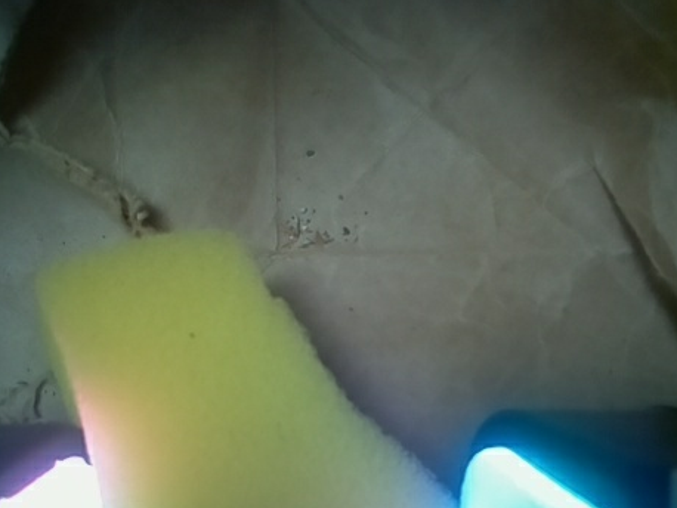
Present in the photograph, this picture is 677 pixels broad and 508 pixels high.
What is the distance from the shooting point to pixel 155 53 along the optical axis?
0.080 m

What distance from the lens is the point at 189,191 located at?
0.257 ft

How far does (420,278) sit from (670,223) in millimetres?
38

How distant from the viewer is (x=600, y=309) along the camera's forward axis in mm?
81

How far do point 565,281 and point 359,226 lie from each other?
0.034 metres

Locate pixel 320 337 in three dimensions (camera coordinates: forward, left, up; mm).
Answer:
(77, 3, -13)

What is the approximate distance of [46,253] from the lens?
7.5 cm

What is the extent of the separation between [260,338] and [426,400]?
0.028m

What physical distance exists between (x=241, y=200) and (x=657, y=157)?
6.5cm

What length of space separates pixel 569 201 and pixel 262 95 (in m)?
0.054

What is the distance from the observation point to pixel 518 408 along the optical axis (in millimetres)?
77

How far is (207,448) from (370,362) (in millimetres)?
29

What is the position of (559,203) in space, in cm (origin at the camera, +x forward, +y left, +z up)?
(8.5, -3.6, 0.8)

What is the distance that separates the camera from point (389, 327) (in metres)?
0.078

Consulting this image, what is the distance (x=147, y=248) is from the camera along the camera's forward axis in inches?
3.03

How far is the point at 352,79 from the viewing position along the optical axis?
0.284ft

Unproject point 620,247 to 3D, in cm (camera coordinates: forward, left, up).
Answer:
(8.3, -4.5, 0.1)

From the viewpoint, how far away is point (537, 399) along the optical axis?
0.078m
